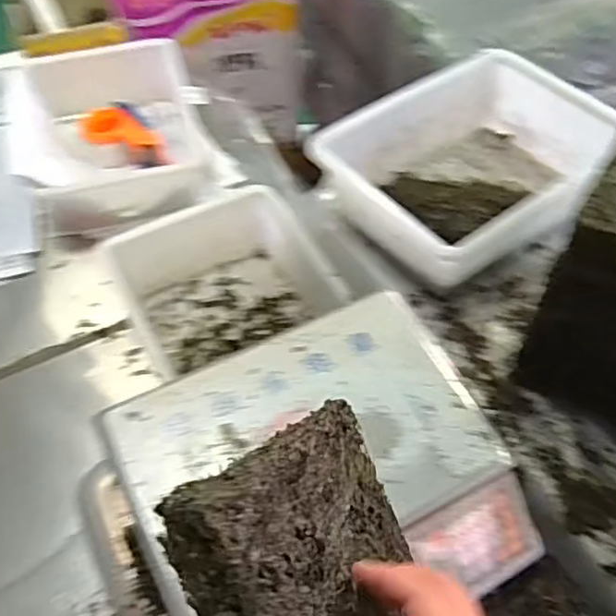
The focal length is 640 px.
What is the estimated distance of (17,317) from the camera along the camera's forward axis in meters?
1.014

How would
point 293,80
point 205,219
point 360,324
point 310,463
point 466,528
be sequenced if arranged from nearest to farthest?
1. point 310,463
2. point 466,528
3. point 360,324
4. point 205,219
5. point 293,80

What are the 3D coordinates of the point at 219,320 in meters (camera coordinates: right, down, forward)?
(-0.129, 0.030, 0.986)

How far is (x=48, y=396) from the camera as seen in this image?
91.5cm

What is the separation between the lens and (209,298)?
1016 mm

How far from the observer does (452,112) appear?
3.159 ft

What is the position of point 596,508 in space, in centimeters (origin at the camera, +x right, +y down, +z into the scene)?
(30.7, 21.5, 63.0)

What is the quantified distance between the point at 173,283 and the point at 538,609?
2.341 ft

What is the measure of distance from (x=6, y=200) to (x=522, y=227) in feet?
2.749

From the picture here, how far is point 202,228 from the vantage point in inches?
40.84

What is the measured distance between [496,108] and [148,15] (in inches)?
35.87

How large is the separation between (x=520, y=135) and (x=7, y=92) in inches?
31.99

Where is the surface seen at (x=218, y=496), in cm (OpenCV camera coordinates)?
(-4.4, 9.8, 31.8)

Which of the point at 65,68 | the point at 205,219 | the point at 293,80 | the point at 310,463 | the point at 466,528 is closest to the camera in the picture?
the point at 310,463

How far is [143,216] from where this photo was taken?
1.148 meters

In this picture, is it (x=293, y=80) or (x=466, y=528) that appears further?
(x=293, y=80)

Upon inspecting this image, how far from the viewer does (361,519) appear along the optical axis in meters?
0.417

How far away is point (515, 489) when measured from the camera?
0.578 meters

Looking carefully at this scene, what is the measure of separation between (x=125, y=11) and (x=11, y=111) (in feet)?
1.856

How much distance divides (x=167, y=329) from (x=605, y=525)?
0.657 m

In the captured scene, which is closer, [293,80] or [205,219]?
[205,219]

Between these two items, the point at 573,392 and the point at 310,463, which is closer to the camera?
the point at 310,463

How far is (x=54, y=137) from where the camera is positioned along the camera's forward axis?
3.709ft
